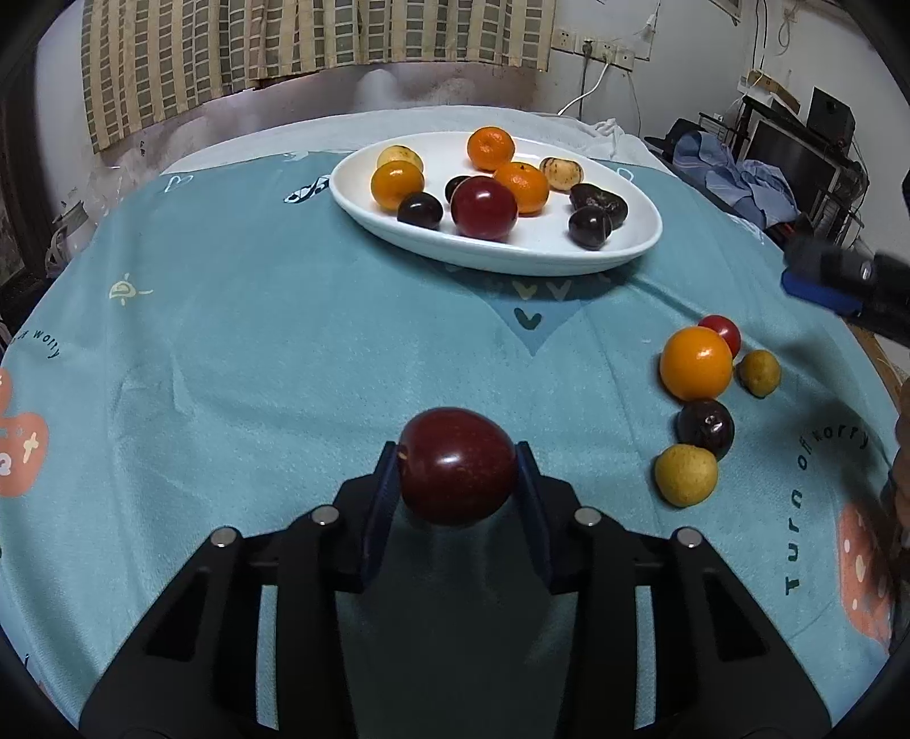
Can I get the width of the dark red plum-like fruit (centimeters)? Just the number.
3.7
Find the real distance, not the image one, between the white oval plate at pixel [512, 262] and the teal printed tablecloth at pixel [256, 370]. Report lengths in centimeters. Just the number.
13.6
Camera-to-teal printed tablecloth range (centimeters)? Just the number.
14.8
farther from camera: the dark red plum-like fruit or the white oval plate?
white oval plate
